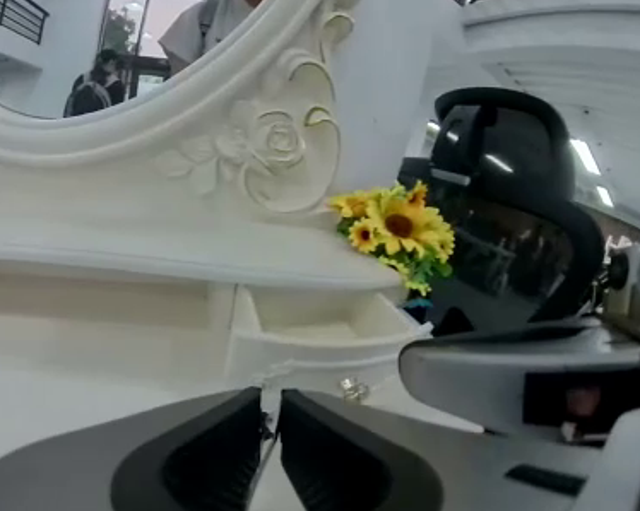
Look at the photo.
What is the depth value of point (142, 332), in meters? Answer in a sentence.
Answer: From the viewpoint of this photo, point (142, 332) is 0.201 m away.
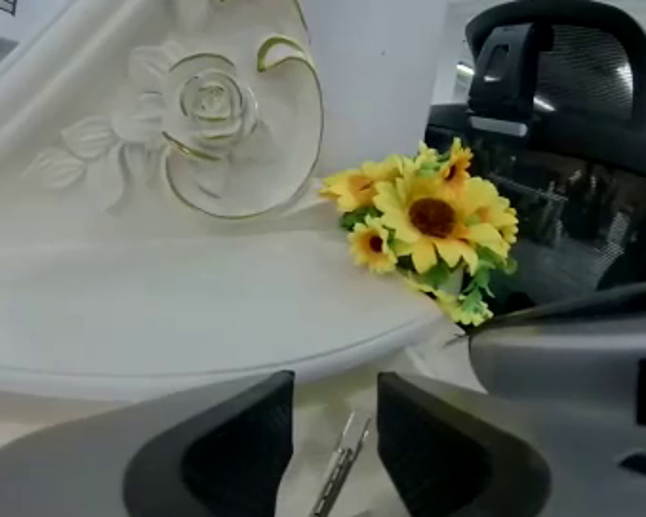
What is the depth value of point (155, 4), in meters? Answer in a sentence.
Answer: From the viewpoint of this photo, point (155, 4) is 0.123 m away.
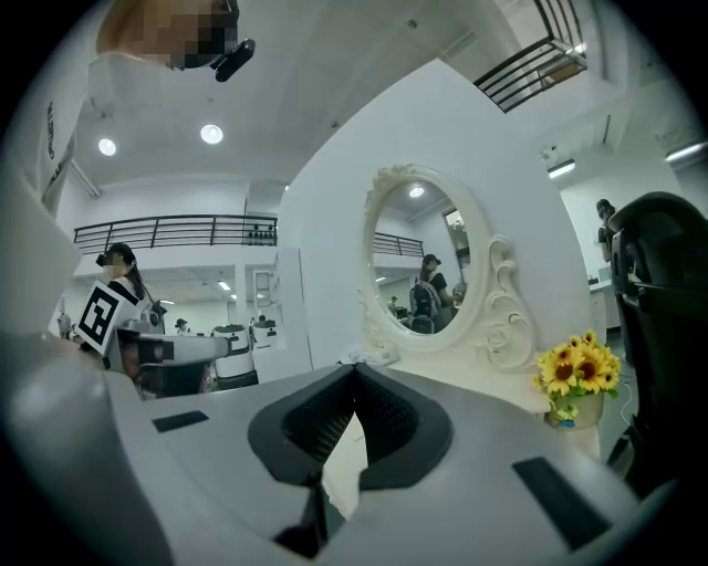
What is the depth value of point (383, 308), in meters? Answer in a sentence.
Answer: From the viewpoint of this photo, point (383, 308) is 0.703 m away.
